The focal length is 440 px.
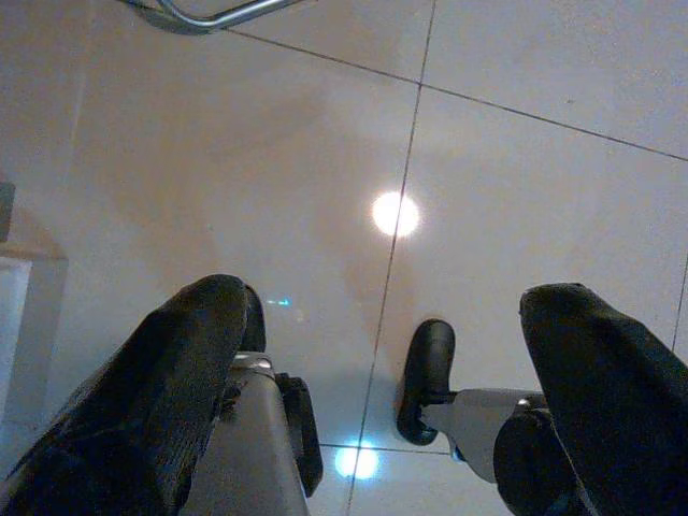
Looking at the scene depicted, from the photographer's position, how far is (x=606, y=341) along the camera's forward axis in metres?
0.073

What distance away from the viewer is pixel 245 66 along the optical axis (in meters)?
0.587

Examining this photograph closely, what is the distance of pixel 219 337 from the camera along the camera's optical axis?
0.287 ft

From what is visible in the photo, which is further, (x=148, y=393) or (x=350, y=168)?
(x=350, y=168)

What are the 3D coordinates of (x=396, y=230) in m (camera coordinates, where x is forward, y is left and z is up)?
(0.652, -0.072, 0.039)

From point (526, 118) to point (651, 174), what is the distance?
0.252 m

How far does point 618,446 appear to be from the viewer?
68 millimetres

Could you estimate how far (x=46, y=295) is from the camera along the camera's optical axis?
0.560 m

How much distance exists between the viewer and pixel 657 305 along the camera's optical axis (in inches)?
30.00

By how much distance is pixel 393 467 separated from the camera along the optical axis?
0.684m

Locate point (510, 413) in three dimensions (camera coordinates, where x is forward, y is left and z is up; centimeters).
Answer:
(37.3, -13.9, -13.4)

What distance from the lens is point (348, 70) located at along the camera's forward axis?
2.027 feet

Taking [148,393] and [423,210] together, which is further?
[423,210]

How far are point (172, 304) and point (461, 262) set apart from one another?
2.046 ft

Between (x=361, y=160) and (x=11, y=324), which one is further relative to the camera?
(x=361, y=160)

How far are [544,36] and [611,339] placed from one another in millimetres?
738

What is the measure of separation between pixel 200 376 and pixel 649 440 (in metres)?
0.070

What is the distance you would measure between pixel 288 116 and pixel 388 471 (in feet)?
1.820

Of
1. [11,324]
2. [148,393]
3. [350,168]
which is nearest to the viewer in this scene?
[148,393]

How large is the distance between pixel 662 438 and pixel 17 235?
2.205 ft

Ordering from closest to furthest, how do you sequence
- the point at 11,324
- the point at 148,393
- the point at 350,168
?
the point at 148,393 < the point at 11,324 < the point at 350,168

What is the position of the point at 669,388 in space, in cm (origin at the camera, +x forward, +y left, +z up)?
(6.2, -4.6, -1.9)

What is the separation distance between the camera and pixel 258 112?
1.957ft
